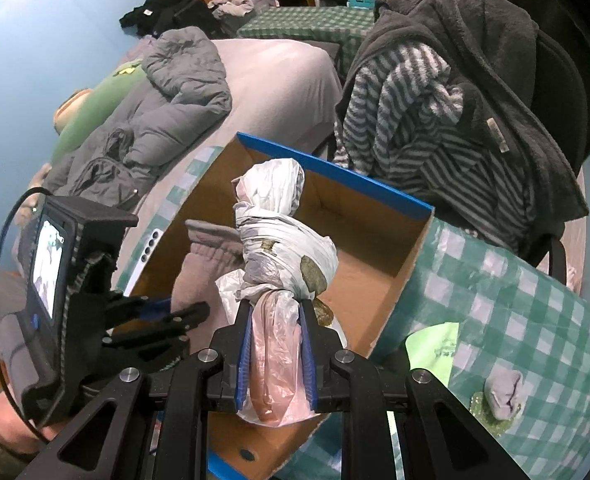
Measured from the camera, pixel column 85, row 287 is 3 inches away.
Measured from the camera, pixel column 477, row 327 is 9 inches away.
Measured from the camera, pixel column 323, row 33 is 42 inches away.
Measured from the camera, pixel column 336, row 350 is 3 inches away.
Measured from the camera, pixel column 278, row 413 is 3 inches away.
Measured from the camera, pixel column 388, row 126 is 15 inches away.
